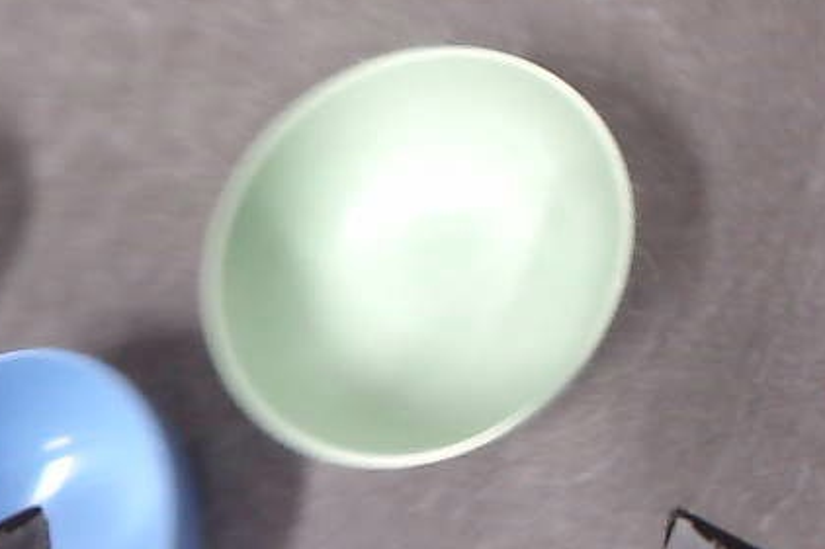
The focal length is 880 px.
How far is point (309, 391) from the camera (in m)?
0.298
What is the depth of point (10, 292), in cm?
40.0
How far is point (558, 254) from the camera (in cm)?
29.3
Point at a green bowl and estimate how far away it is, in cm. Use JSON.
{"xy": [417, 256], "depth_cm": 32.5}
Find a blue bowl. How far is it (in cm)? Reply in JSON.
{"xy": [47, 430], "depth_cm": 34.9}
